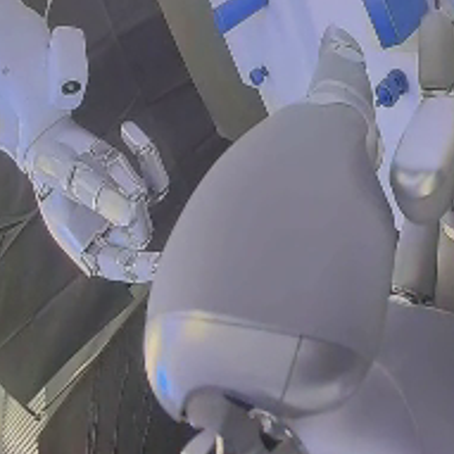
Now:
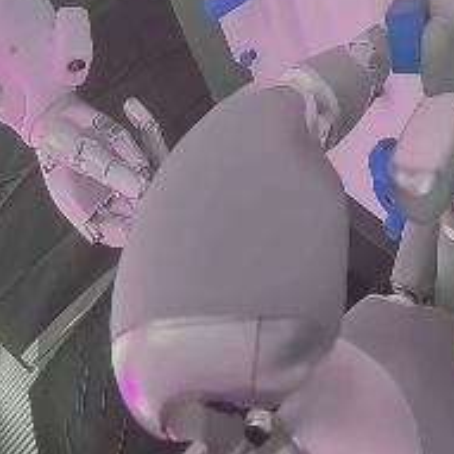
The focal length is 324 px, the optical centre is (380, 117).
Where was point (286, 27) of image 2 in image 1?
[301, 34]
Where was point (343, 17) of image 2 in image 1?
[364, 12]
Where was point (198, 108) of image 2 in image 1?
[204, 146]
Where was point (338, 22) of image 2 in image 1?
[358, 18]
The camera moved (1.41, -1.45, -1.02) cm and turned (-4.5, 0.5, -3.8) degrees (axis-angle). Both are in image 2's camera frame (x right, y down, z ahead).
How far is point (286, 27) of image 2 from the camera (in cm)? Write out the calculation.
Same point in image 1: (301, 34)
Lens distortion: too large to triangulate
Depth ~ 21.9 cm
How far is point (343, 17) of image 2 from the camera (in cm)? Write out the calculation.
Same point in image 1: (364, 12)
Lens distortion: too large to triangulate
Depth ~ 17.8 cm
